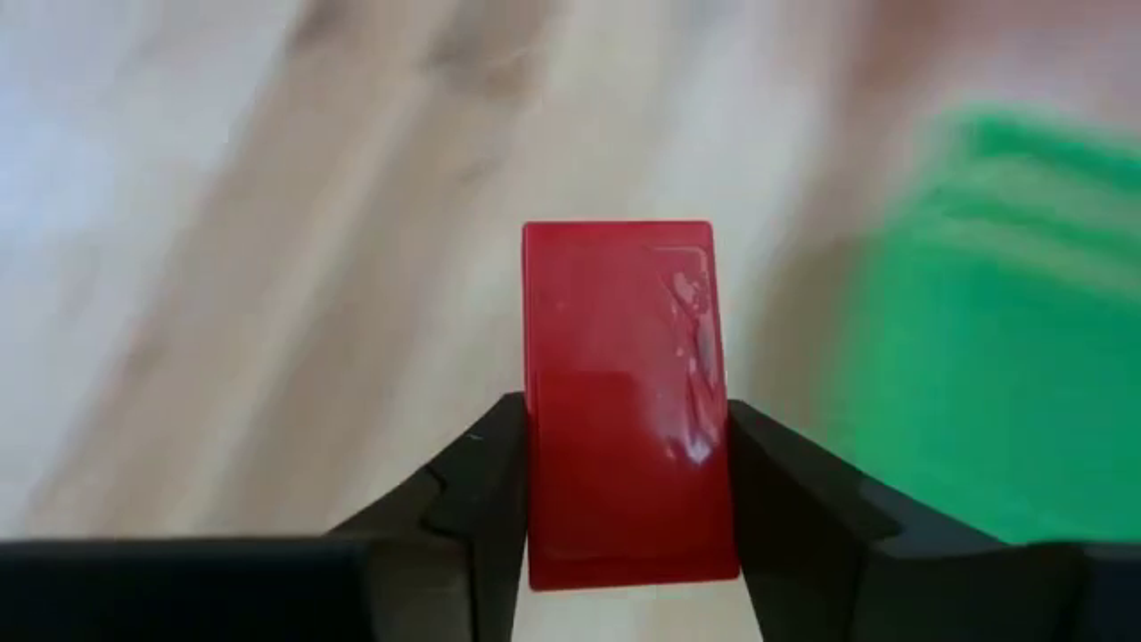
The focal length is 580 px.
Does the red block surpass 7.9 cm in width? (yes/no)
no
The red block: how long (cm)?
5.9 cm
